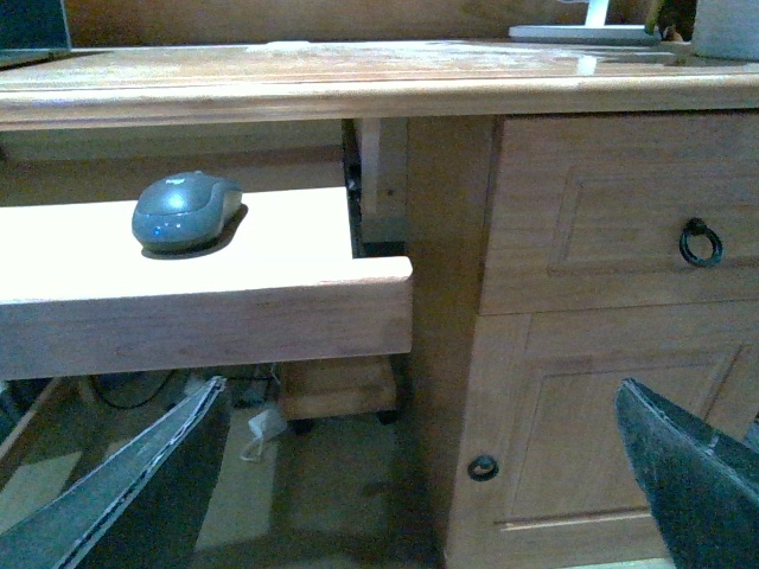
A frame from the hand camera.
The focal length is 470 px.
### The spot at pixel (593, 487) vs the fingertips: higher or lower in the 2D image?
lower

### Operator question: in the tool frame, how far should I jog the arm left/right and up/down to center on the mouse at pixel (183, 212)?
left: 12.1 centimeters and down: 2.7 centimeters

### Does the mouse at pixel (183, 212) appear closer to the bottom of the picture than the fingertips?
no

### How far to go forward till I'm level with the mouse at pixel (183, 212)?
approx. 18.0 centimeters

